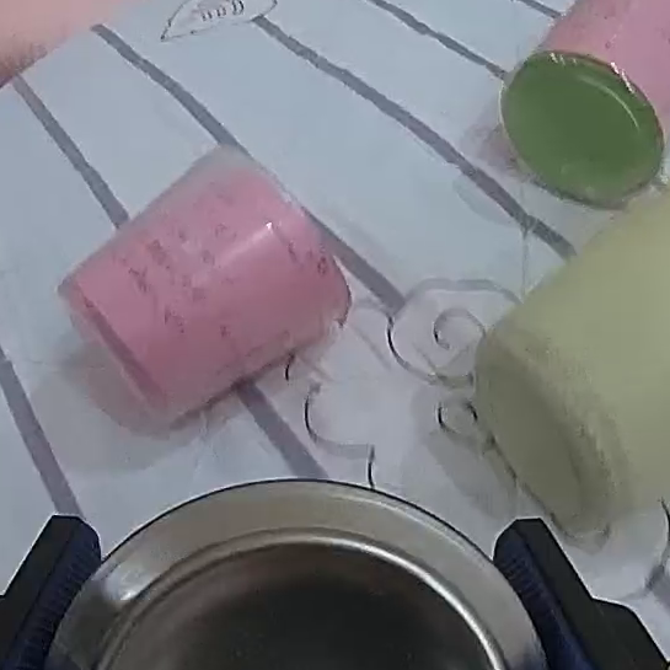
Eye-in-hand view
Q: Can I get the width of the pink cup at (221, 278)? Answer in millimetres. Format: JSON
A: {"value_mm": 71}
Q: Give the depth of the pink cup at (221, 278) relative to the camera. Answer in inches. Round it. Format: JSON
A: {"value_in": 8}
